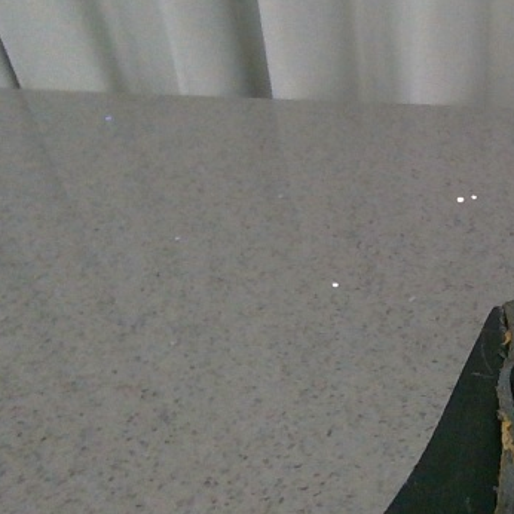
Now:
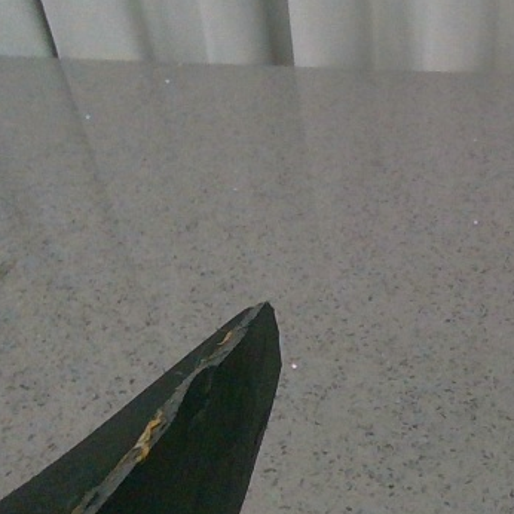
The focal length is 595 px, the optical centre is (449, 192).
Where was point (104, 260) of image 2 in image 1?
[34, 377]
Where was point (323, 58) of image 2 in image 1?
[303, 88]
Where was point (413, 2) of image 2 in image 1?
[398, 29]
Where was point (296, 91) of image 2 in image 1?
[271, 131]
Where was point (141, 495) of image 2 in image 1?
on the gripper
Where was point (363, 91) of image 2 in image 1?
[343, 130]
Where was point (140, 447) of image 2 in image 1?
on the gripper
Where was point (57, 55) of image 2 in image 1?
[19, 86]
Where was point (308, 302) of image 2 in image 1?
[258, 440]
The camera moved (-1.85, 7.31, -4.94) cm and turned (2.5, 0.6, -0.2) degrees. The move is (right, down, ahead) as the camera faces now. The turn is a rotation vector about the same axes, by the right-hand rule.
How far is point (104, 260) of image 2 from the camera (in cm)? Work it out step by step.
Match in image 1: (34, 377)
Lens distortion: too large to triangulate
Depth by eye: about 36.7 cm
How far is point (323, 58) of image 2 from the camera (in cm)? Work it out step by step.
Match in image 1: (303, 88)
Lens distortion: small
Without the rotation = (303, 88) rotated by (-2.5, -0.6, 0.2) degrees = (298, 114)
Parallax in y = 114 - 58 = 56 px
Pixels from centre = 114 - 192 = -78 px
Depth = (focal length * move down - pixels from centre * move ahead) / parallax = (595 * 7.31 - (-78) * (-4.94)) / 56 = (4349.45 - 385.32) / 56 = 3964.13 / 56 = 70.8 cm
